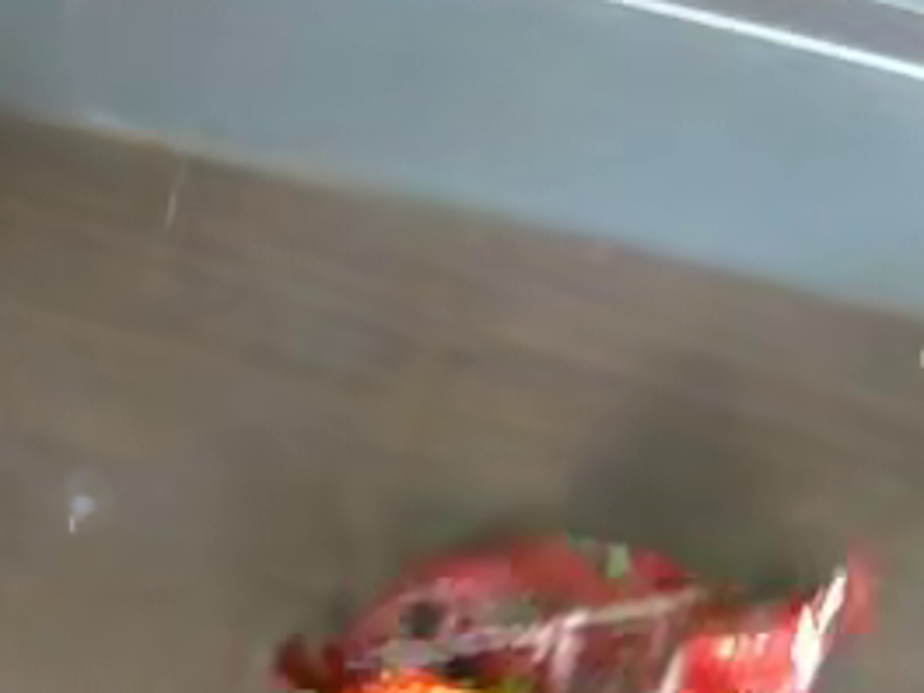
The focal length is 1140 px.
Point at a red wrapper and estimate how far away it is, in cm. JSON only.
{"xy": [558, 673], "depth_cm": 19.6}
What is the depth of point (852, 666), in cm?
24.1
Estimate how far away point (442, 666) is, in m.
0.19
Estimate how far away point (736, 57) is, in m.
0.18
